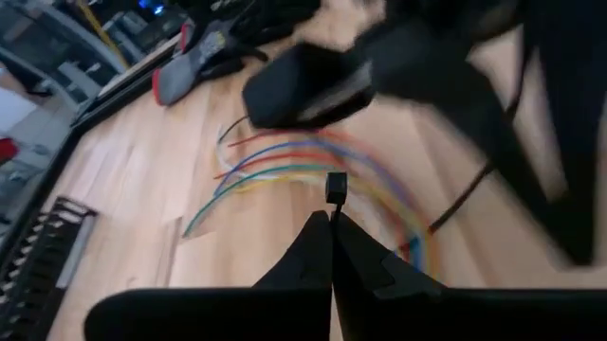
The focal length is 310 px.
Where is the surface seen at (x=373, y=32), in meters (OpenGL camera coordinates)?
(0.024, 0.049, -0.107)

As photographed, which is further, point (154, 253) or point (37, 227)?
point (37, 227)

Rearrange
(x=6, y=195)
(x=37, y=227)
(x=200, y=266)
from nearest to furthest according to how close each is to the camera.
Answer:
(x=200, y=266) → (x=37, y=227) → (x=6, y=195)

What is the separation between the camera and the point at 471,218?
6.47 inches

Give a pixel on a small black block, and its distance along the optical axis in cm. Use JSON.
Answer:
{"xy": [334, 186], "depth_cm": 9.1}

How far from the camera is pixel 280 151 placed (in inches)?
10.90

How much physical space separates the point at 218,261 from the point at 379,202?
0.439ft

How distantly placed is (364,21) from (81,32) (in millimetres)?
2257

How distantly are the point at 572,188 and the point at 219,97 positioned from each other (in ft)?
1.239

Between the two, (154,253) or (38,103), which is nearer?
(154,253)

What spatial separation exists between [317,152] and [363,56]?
0.144m

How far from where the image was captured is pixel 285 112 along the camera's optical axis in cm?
12.6

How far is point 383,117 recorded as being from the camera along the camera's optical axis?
9.29 inches

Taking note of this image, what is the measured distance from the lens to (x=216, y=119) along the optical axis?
1.205 ft

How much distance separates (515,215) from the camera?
0.154m

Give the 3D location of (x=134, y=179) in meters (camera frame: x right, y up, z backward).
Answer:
(-0.222, -0.008, -0.395)

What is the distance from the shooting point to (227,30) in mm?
405

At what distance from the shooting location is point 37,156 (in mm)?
3330
